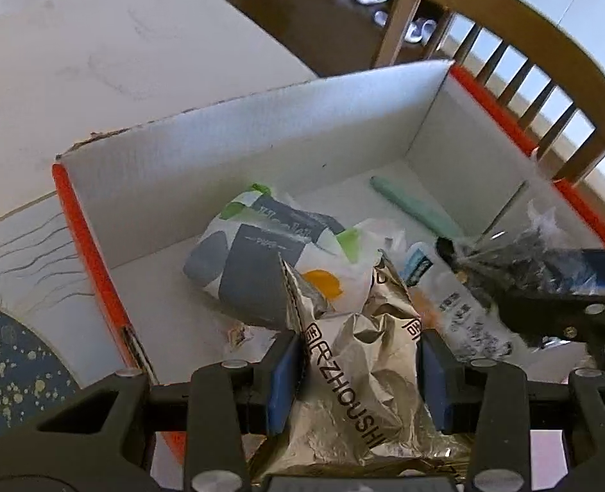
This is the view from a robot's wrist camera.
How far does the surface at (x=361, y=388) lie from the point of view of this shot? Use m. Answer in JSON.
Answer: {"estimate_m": 0.130}
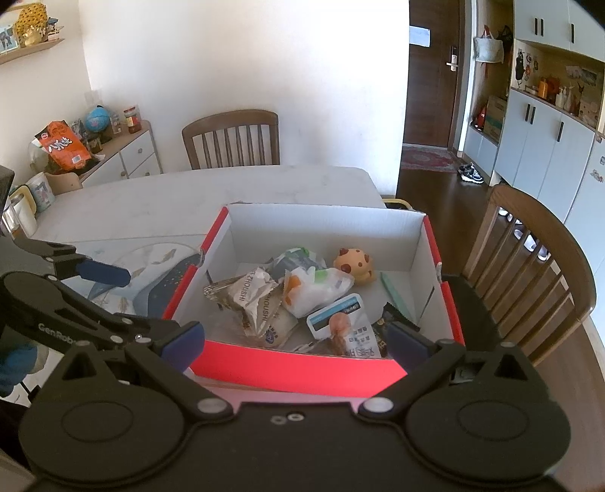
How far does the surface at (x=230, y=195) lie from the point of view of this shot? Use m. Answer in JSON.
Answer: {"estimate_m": 0.618}
